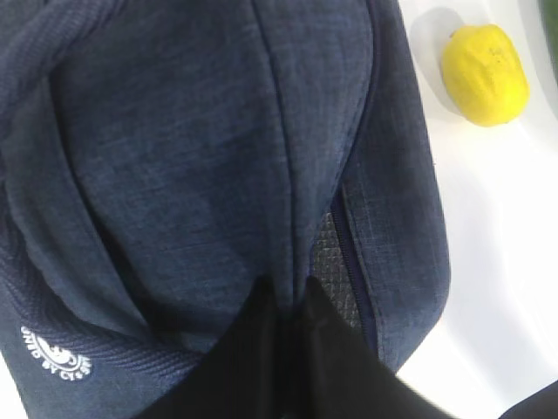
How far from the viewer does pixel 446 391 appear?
0.328 m

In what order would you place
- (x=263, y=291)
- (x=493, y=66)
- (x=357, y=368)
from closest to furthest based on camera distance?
(x=357, y=368)
(x=263, y=291)
(x=493, y=66)

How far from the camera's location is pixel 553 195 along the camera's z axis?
326mm

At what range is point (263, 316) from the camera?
94 millimetres

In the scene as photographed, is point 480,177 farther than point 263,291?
Yes

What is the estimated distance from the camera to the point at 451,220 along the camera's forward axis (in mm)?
320

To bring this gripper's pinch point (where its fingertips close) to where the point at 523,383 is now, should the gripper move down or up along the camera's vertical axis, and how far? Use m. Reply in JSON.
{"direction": "down", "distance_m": 0.110}

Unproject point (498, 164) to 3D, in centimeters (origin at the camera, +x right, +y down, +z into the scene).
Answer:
(16.3, -2.3, 32.1)

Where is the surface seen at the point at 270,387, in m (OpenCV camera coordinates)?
(-0.001, 0.031, 0.069)

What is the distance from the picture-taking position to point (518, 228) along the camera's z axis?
1.067 ft

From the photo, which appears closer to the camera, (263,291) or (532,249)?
(263,291)

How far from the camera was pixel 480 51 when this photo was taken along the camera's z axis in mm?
282

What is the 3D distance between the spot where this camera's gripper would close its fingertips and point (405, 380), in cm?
24.7

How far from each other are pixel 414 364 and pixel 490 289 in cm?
8.0

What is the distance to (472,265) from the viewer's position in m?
0.324

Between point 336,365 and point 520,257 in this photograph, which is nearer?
point 336,365

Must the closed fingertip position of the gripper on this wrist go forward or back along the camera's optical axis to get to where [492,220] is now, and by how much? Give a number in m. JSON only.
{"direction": "forward", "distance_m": 0.203}

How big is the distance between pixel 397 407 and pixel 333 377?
0.040 feet

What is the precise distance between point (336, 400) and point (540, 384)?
13.82 inches

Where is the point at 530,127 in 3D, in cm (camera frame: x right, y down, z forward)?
(18.7, -5.1, 32.2)

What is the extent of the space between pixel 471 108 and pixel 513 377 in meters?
0.208

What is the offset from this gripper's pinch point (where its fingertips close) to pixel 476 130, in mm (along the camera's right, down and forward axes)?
(143, -83, 198)

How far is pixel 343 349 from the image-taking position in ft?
0.268

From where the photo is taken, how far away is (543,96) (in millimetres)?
321

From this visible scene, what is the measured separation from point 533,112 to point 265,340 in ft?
1.039

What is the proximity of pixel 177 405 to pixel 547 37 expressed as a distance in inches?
14.27

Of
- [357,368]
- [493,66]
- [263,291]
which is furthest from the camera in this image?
[493,66]
